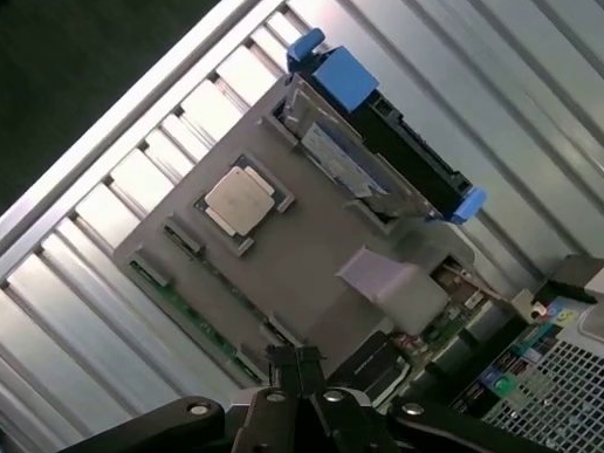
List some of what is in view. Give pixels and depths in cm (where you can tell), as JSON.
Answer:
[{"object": "processor chip", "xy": [239, 198], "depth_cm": 35.2}, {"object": "holder", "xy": [288, 272], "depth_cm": 37.1}, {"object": "hard drive", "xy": [341, 155]}, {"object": "ram", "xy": [192, 311], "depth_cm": 35.4}]

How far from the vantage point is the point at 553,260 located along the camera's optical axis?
399mm

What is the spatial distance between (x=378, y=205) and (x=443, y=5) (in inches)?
7.69

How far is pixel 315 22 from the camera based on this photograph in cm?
37.3

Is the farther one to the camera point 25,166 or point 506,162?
point 25,166

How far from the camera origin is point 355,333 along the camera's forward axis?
1.239 feet

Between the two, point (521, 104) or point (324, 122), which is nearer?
point (324, 122)

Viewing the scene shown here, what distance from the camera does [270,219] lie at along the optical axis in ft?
1.21

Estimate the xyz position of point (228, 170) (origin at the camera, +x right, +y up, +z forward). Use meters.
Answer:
(-0.058, 0.045, 0.363)

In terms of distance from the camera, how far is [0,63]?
113.9cm

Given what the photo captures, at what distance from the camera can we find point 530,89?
39.3 cm

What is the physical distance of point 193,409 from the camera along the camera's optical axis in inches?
3.92

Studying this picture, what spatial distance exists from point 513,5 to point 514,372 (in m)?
0.30

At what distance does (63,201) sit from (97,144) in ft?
0.18

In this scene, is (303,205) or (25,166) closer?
(303,205)

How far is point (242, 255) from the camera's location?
0.37 m

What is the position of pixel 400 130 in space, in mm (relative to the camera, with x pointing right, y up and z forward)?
(48, 47, 225)

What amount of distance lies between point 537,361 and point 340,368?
14.3cm
